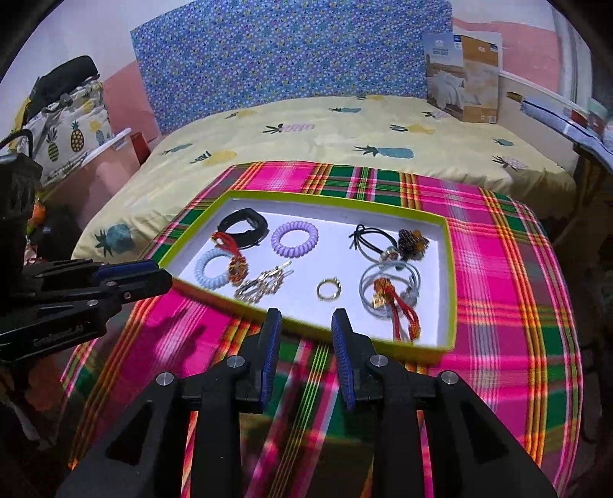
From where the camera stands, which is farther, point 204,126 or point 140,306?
point 204,126

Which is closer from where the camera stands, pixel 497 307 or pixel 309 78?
pixel 497 307

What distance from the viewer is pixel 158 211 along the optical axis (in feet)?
1.656

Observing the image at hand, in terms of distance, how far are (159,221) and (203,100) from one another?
40.98 inches

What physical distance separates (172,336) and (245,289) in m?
0.089

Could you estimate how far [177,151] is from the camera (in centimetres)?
82.8

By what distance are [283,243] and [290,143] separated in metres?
0.545

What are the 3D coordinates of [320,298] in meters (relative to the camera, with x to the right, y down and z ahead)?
(0.013, 0.036, 0.208)

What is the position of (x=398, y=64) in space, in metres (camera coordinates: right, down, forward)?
(0.564, -1.164, 0.980)

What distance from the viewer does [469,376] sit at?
0.138 metres

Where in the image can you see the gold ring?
[320, 289]

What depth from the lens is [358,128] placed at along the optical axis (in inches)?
30.18

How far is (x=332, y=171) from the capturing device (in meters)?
0.368

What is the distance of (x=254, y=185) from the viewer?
366 millimetres

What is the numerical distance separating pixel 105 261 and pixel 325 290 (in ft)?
2.305

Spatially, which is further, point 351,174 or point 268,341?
point 351,174

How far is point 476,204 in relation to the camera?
0.913ft

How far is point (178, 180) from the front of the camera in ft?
1.945
